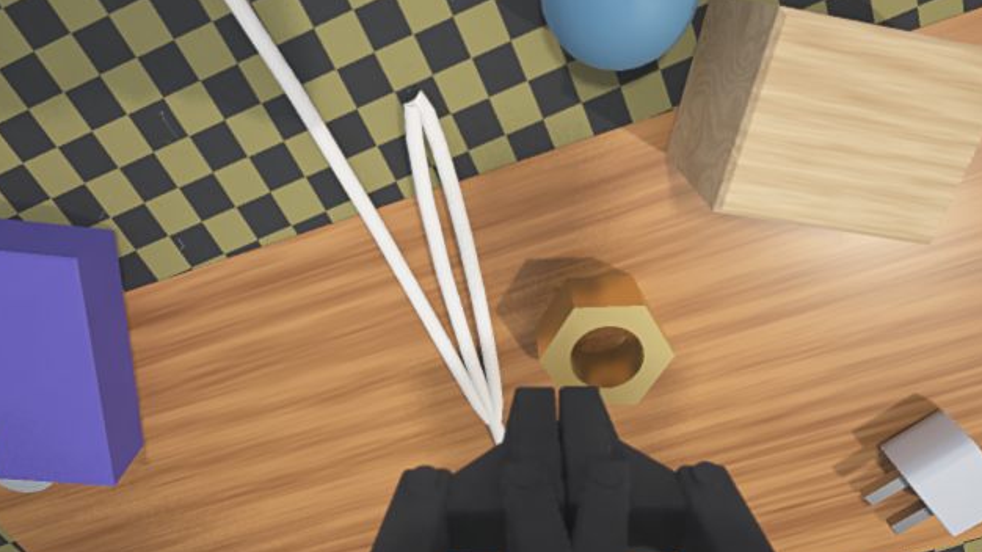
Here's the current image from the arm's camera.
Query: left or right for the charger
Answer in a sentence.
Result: Horizontally, the charger is offset from the gripper to the right.
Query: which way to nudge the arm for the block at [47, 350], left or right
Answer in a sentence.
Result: In this image, the block at [47, 350] sits on the gripper's left.
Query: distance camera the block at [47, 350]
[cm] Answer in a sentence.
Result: Measured from the camera, the block at [47, 350] is 19.6 cm away.
